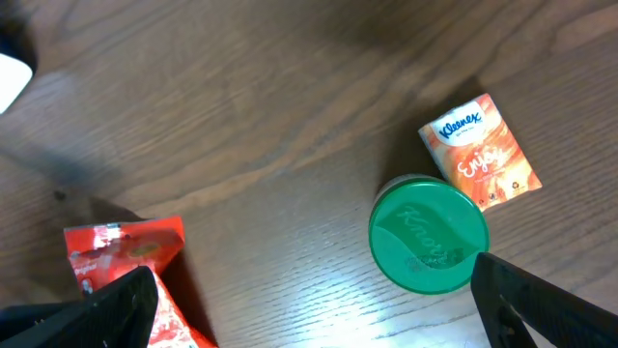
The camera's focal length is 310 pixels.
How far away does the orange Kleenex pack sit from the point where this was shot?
By my estimate, the orange Kleenex pack is 8.5 inches from the camera.
